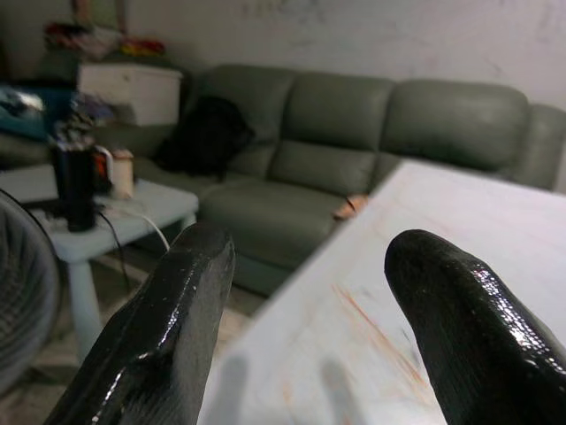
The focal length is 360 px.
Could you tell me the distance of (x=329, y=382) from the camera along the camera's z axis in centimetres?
23.8

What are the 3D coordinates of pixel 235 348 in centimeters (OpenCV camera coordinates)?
(-3.5, 9.7, 25.4)

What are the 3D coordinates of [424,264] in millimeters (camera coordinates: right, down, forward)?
(33, 12, 85)

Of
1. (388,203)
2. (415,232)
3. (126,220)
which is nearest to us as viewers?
(415,232)

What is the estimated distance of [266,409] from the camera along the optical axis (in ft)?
0.700

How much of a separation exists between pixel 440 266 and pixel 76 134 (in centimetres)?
100.6

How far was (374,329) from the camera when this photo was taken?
0.290 m

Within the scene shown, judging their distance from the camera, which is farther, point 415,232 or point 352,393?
point 352,393

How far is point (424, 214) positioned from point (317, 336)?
346mm

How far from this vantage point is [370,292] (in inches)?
13.30

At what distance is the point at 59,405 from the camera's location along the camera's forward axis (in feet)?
0.173

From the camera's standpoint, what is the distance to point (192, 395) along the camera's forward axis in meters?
0.069

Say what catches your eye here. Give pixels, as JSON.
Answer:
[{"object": "black bag", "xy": [207, 134]}]

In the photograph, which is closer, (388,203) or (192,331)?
(192,331)

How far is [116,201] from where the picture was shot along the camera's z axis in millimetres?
1100

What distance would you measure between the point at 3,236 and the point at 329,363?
32.5cm

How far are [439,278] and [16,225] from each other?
398 millimetres

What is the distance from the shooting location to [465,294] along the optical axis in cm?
6.9
